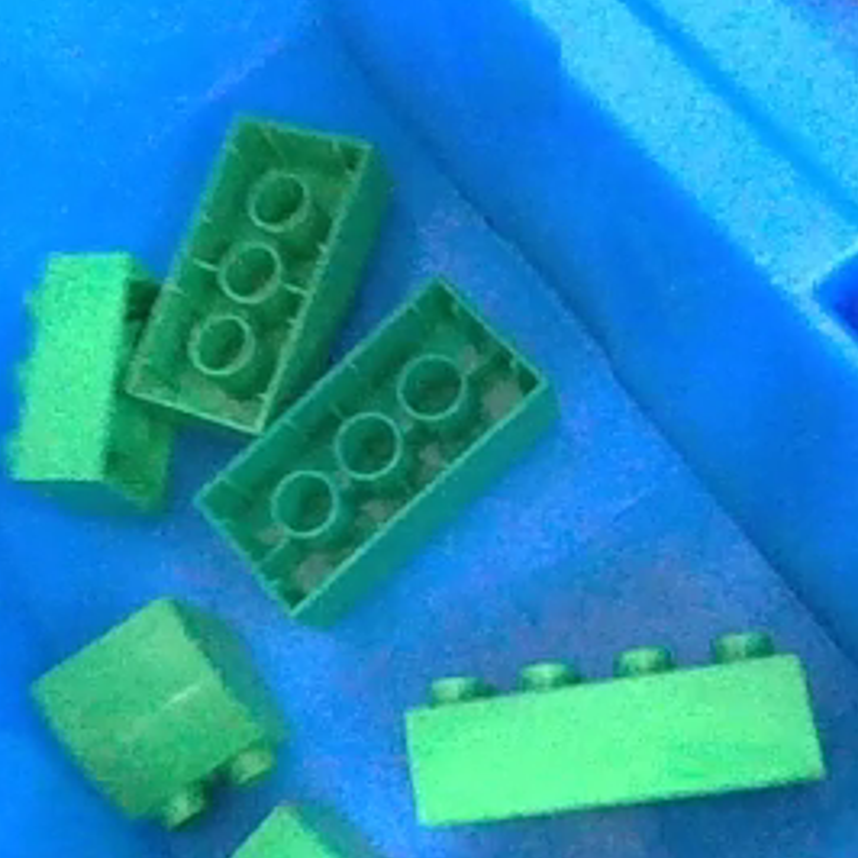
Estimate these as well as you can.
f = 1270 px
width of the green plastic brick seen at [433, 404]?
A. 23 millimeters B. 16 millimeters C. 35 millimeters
C
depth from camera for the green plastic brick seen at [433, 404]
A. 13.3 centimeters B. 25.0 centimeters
B
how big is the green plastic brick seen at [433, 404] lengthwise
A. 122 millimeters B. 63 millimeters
B
